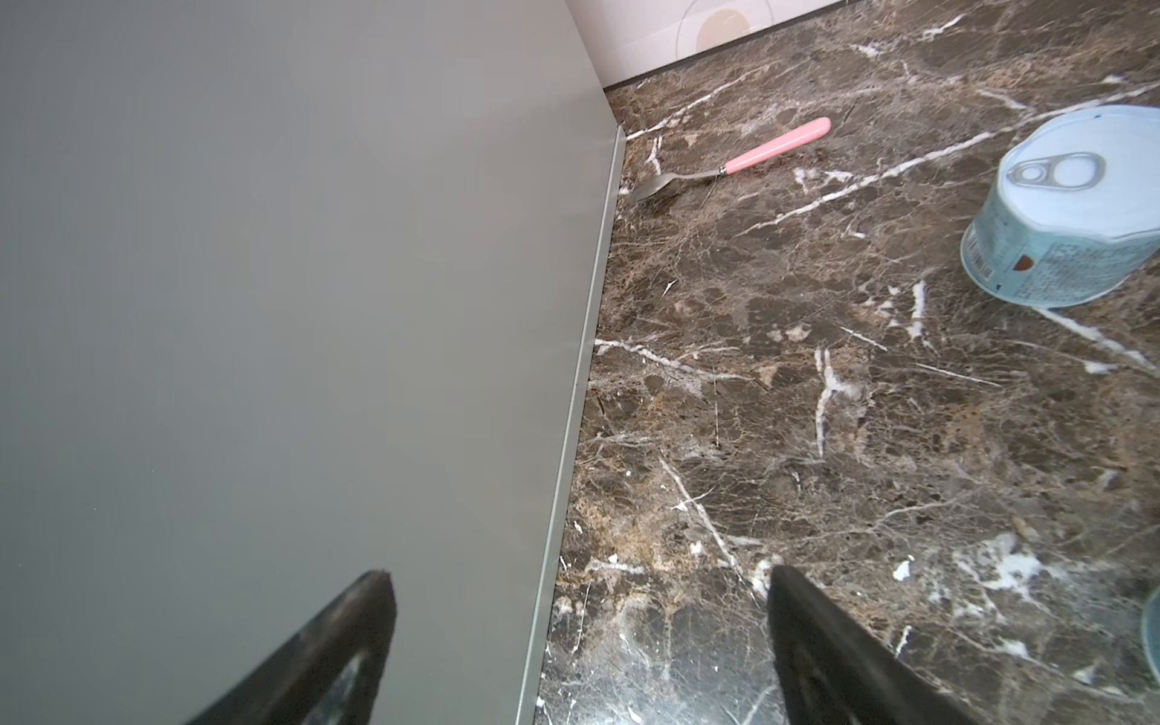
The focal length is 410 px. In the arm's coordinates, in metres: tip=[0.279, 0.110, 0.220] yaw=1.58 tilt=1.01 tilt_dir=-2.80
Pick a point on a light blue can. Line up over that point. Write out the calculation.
Light blue can: at (1045, 255)
Spot straight below the gripper: (724, 578)
Offset right in the picture: about 0.190 m
Offset up in the picture: about 0.141 m
Picture right, in the arm's axes = (cos(yaw), sin(yaw)) = (cos(1.58), sin(1.58)) = (-0.009, 1.000)
Picture up, in the arm's axes = (-sin(yaw), cos(yaw)) = (-1.000, -0.009)
Move = offset right * picture right + offset up * picture up = 0.190 * (-0.009, 1.000) + 0.141 * (-1.000, -0.009) = (-0.143, 0.189) m
Goal = tip + move = (0.279, 0.110) + (-0.143, 0.189) = (0.136, 0.299) m
Distance to move = sqrt((-0.143)^2 + 0.189^2) = 0.237 m
Lined up already (within 0.02 m)? 0.237 >= 0.02, so no
